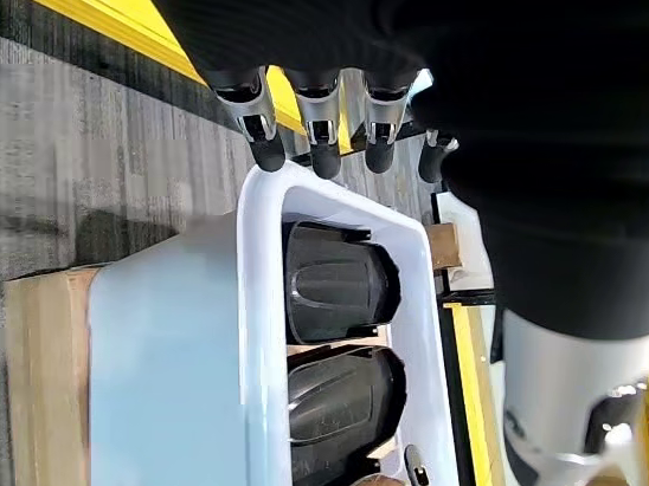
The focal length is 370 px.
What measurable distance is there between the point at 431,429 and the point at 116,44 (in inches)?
32.53

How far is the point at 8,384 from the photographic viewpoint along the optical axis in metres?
0.467

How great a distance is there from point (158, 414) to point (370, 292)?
294 mm

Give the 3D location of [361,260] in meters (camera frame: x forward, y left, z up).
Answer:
(0.501, -0.052, -0.025)

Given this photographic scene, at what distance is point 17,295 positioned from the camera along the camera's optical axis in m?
0.462

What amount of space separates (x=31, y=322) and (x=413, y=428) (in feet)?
1.700

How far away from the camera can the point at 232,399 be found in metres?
0.241

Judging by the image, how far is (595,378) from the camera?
6.6 cm

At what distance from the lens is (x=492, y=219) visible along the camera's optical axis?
0.211 ft

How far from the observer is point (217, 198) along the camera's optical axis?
812mm

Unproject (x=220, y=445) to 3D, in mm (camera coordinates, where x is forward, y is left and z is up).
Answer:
(245, 68, -134)

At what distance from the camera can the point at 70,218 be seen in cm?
56.9

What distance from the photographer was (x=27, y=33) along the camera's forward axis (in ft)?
1.850

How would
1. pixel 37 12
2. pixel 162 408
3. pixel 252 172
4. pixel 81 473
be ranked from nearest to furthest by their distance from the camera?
1. pixel 252 172
2. pixel 162 408
3. pixel 81 473
4. pixel 37 12

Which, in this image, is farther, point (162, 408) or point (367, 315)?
point (367, 315)

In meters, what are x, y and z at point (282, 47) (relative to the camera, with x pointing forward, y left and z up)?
(0.080, 0.009, 0.041)

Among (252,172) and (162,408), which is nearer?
(252,172)

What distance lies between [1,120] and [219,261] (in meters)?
0.468

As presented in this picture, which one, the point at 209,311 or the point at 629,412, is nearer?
the point at 629,412

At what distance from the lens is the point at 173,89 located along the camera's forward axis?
76.6 cm

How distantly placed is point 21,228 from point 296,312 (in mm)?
405

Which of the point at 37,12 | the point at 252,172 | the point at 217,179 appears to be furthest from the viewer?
the point at 217,179
